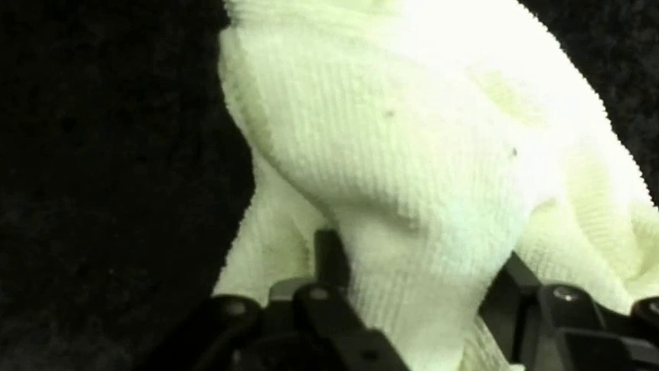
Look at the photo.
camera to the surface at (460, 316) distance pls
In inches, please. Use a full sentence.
The distance between the lens and the surface at (460, 316) is 5.7 inches.
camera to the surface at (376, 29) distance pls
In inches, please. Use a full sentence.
The distance between the lens and the surface at (376, 29) is 5.7 inches.
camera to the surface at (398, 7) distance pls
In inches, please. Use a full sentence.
The distance between the lens and the surface at (398, 7) is 5.9 inches.
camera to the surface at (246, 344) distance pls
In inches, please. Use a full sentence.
The distance between the lens and the surface at (246, 344) is 4.3 inches.
